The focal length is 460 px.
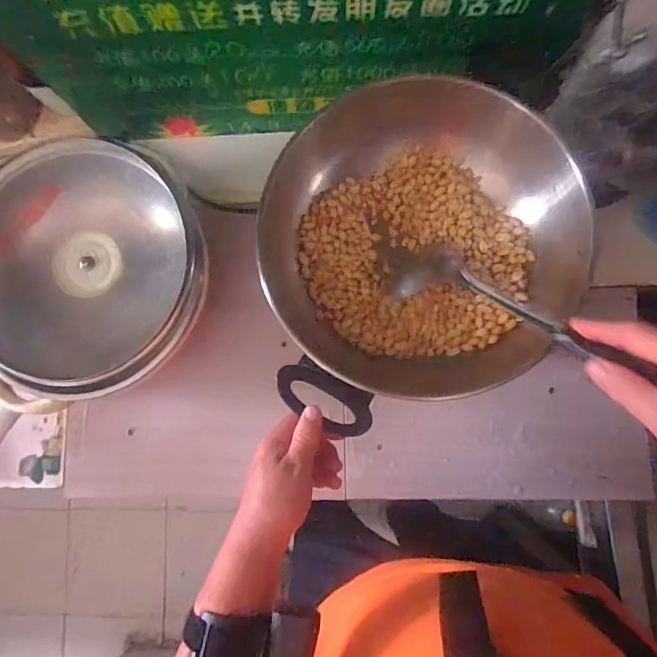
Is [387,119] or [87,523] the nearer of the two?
[387,119]

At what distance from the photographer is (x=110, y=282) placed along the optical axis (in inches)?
21.36

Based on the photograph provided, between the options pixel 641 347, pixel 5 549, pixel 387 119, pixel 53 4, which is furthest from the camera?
pixel 5 549

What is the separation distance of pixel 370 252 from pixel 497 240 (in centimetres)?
14.0

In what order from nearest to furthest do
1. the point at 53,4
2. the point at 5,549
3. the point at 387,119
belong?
1. the point at 53,4
2. the point at 387,119
3. the point at 5,549

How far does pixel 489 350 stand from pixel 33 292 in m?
0.526

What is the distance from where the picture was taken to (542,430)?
57.9 cm

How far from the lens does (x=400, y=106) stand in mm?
501

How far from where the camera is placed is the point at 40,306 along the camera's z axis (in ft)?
1.757

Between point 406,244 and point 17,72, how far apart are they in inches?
20.49

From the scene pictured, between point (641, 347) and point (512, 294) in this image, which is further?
point (512, 294)

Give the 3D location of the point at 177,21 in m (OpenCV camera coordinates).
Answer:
(-0.145, -0.296, 0.442)

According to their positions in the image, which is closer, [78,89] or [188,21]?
[188,21]

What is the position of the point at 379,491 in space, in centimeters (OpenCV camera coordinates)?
(6.5, 20.5, 57.8)

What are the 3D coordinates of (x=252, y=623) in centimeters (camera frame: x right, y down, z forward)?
(-5.5, 21.6, 33.6)

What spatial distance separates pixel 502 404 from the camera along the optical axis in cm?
58.9

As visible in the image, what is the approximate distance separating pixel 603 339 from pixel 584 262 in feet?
0.350

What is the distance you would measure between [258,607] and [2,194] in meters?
0.515

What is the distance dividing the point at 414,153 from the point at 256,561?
0.443 metres

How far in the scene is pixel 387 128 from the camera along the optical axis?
1.683 ft

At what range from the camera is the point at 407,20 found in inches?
17.63

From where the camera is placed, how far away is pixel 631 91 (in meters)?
0.473

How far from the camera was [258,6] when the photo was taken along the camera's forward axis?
429mm
